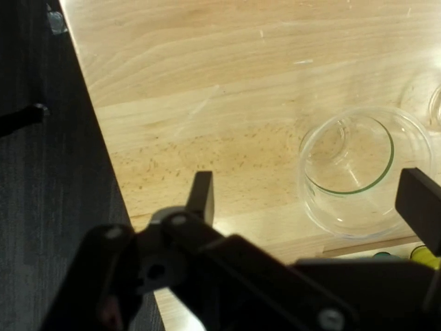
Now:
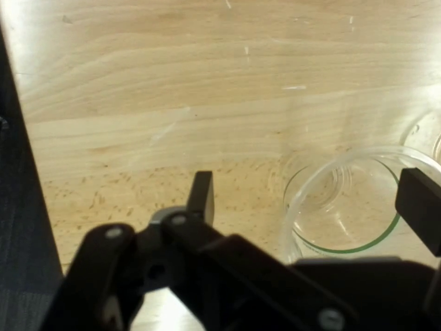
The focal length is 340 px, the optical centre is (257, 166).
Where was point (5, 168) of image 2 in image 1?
[50, 150]
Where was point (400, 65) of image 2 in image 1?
[394, 34]
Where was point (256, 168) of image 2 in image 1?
[276, 131]
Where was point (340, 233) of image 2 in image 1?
[350, 182]
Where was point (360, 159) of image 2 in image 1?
[363, 118]
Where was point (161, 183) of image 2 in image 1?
[200, 148]
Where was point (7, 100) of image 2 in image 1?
[45, 89]
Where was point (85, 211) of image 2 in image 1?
[144, 174]
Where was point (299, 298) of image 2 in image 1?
on the gripper
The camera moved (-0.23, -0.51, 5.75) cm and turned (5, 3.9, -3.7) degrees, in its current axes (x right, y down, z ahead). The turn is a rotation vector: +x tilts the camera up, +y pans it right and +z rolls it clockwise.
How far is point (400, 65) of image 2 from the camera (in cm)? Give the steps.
Match in image 1: (394, 34)
Lens distortion: small
With the camera's turn undone = (394, 34) rotated by (-5, -3.9, 3.7) degrees = (371, 78)
Parallax in x = 371 - 400 = -29 px
Pixels from centre = 371 - 257 = 114 px
Depth = (focal length * move right - pixels from centre * move ahead) / parallax = (340 * (-0.23) - 114 * 5.75) / (-29) = (-78.2 - 655.5) / (-29) = -733.7 / (-29) = 25.3 cm
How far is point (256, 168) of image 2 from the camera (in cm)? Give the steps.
Match in image 1: (276, 131)
Lens distortion: small
With the camera's turn undone = (276, 131) rotated by (-5, -3.9, 3.7) degrees = (254, 161)
Parallax in y = 161 - 168 = -7 px, too small to triangulate
Estimated depth: about 25.3 cm
